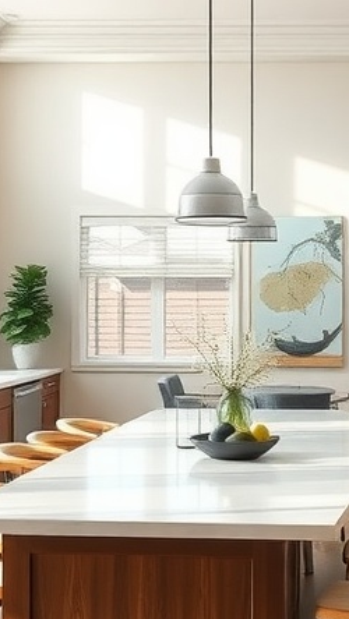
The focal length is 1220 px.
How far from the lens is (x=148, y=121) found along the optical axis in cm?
893

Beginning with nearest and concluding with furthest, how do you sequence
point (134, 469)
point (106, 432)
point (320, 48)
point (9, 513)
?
point (9, 513) → point (134, 469) → point (106, 432) → point (320, 48)

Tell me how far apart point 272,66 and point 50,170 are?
1.79m

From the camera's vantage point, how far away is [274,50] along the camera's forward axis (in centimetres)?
849

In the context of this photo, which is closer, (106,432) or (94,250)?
(106,432)

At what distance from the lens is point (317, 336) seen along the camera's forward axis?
344 inches

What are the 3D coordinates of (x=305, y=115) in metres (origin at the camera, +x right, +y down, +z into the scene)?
(0.93, -1.39, 8.78)

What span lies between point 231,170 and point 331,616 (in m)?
5.72

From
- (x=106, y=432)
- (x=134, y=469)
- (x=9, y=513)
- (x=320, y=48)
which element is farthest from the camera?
(x=320, y=48)

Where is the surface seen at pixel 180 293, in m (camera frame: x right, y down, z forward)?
(0.05, -0.12, 8.98)

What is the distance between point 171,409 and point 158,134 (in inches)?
104

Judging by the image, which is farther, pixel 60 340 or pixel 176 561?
pixel 60 340

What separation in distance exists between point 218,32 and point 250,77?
377 millimetres

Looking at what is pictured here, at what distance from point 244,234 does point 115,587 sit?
3.27 m

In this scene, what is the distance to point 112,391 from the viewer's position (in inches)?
356

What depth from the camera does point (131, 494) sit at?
3766 millimetres

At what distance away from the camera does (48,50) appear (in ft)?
28.6

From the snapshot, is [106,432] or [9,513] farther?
[106,432]

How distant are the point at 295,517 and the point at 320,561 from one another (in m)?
3.14

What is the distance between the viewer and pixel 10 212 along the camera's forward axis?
9.14m

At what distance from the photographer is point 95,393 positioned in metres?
9.04

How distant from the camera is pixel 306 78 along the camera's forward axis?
876 cm

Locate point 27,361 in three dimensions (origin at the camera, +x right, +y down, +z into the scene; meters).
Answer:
(-1.05, 0.38, 8.77)
